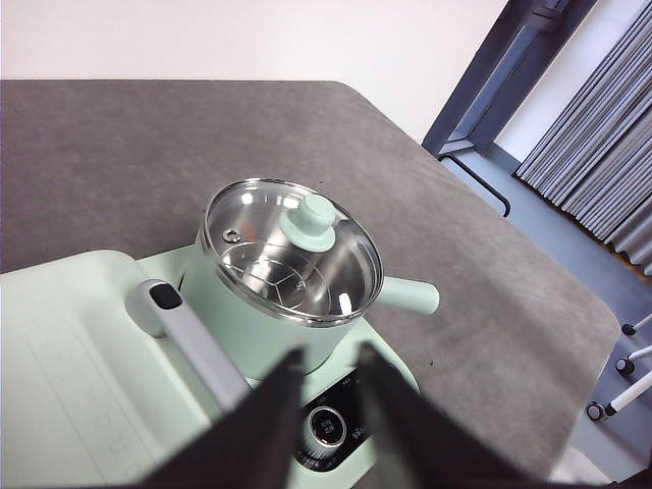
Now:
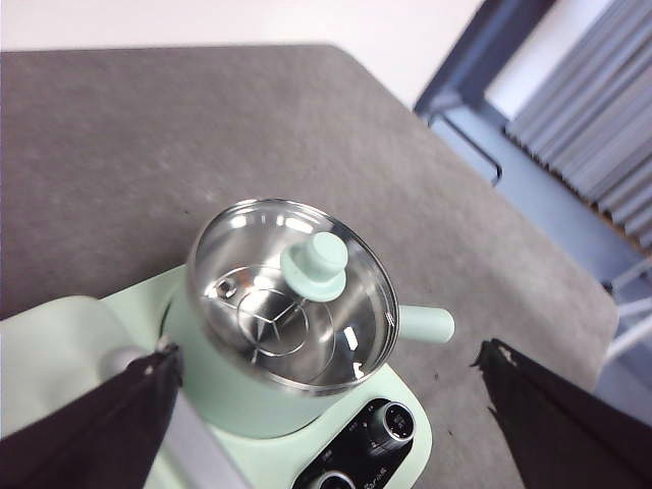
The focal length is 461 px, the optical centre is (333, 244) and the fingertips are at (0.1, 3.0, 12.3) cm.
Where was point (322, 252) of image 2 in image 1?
[312, 207]
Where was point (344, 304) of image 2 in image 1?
[336, 264]
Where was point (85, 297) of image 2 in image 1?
[116, 252]
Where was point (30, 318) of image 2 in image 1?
[70, 261]
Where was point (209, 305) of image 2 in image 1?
[219, 254]
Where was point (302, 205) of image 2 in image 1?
[299, 187]
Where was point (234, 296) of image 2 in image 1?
[242, 262]
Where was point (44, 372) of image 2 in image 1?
[82, 299]
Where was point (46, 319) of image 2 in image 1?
[84, 263]
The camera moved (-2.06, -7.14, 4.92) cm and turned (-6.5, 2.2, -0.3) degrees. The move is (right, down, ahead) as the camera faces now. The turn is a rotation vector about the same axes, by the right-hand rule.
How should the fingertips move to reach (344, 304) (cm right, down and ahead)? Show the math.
Match in image 1: (336, 264)
Lens distortion: small
Without the rotation = (336, 264) rotated by (6.5, -2.2, 0.3) degrees = (318, 212)
Parallax in y = 212 − 304 = -92 px
Pixels from centre = 212 − 244 = -32 px
Depth = (focal length × move down − pixels from centre × move ahead) ÷ parallax = (461 × (-7.14) − (-32) × 4.92) ÷ (-92) = (-3291.54 − (-157.44)) ÷ (-92) = -3134.1 ÷ (-92) = 34.1 cm
Right of the camera = (x − centre x) × depth ÷ focal length = (344 − 333) × 34.1 ÷ 461 = 0.8 cm
Down from the camera = (y − centre y) × depth ÷ focal length = (304 − 244) × 34.1 ÷ 461 = 4.4 cm
Offset = (right, down, depth) − fingertips = (0.8, 4.4, 34.1) − (0.1, 3.0, 12.3) = (0.7, 1.4, 21.8) cm
Between the fingers? no
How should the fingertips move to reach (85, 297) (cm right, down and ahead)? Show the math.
Match in image 1: (116, 252)
Lens distortion: small
Without the rotation = (116, 252) rotated by (6.5, -2.2, 0.3) degrees = (93, 198)
Parallax in y = 198 − 297 = -99 px
Pixels from centre = 198 − 244 = -46 px
Depth = (focal length × move down − pixels from centre × move ahead) ÷ parallax = (461 × (-7.14) − (-46) × 4.92) ÷ (-99) = (-3291.54 − (-226.32)) ÷ (-99) = -3065.22 ÷ (-99) = 31.0 cm
Right of the camera = (x − centre x) × depth ÷ focal length = (85 − 333) × 31.0 ÷ 461 = -16.7 cm
Down from the camera = (y − centre y) × depth ÷ focal length = (297 − 244) × 31.0 ÷ 461 = 3.6 cm
Offset = (right, down, depth) − fingertips = (-16.7, 3.6, 31.0) − (0.1, 3.0, 12.3) = (-16.8, 0.6, 18.7) cm
Between the fingers? no
